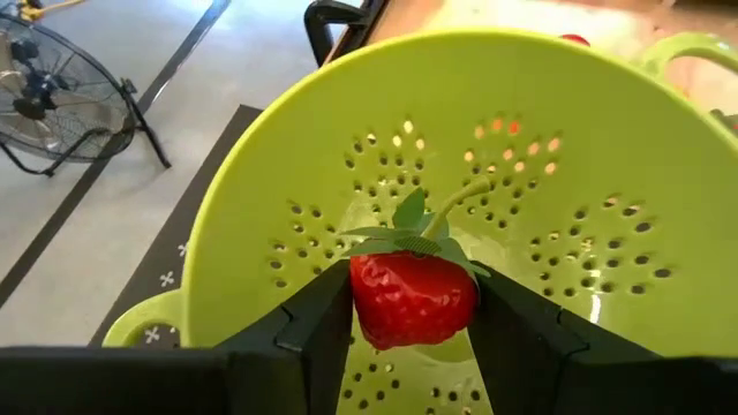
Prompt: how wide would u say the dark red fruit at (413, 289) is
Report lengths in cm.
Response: 2.9 cm

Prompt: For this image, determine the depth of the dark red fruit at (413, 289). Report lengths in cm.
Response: 8.7 cm

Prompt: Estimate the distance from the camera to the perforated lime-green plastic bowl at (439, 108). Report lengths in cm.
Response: 14.1 cm

